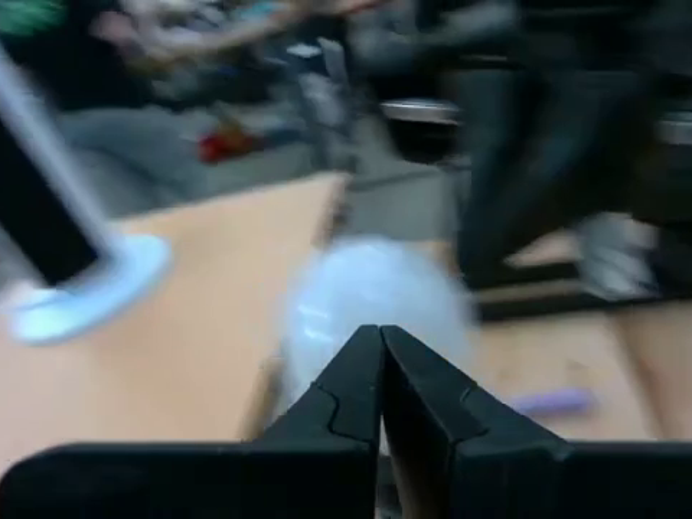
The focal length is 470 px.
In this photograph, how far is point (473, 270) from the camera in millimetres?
153

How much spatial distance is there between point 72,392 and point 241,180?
2.228 m

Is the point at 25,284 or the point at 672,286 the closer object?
the point at 672,286

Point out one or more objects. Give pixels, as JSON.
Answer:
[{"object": "bulb", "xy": [368, 312]}]

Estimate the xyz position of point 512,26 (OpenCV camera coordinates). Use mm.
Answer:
(66, -93, 187)

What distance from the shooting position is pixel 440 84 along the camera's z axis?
0.222 metres

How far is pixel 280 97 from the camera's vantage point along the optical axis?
99.03 inches

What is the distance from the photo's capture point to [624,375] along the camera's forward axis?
0.405 metres

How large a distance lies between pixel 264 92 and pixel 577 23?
2.590 metres

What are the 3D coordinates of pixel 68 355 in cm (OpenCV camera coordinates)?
(-42.1, 14.5, 69.3)

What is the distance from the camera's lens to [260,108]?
96.97 inches

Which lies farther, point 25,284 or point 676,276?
point 25,284

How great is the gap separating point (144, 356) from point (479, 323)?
1.458 ft

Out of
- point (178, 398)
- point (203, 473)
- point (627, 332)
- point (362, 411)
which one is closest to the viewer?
point (203, 473)

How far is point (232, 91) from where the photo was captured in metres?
2.613

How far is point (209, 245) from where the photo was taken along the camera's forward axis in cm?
85.3

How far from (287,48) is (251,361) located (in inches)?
69.32

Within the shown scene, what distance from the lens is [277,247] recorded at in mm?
771
